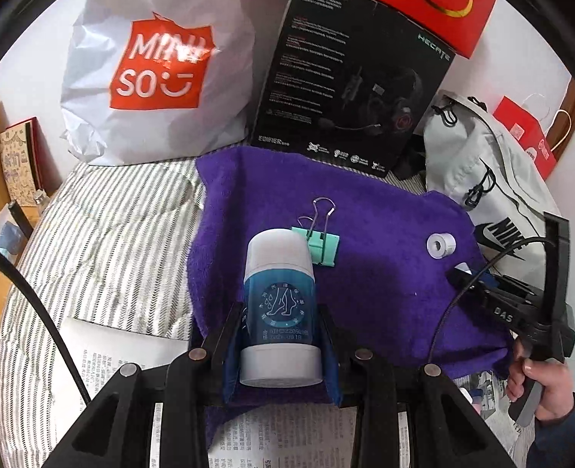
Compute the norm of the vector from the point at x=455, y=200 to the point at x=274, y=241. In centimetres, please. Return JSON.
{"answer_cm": 31.2}
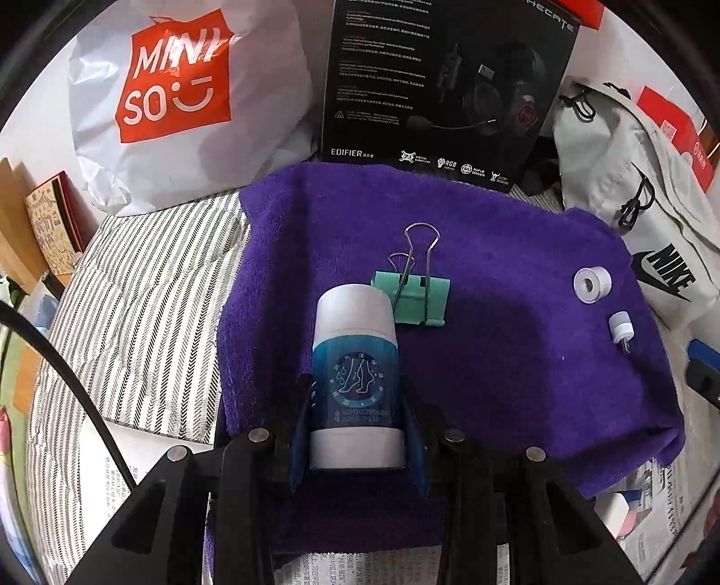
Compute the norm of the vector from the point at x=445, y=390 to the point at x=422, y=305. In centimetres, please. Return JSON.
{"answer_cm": 4.6}
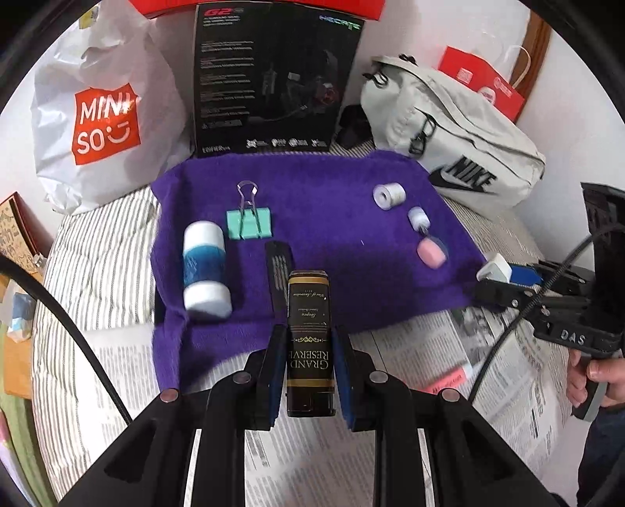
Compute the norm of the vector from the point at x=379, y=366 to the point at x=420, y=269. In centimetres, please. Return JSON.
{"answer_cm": 12.0}
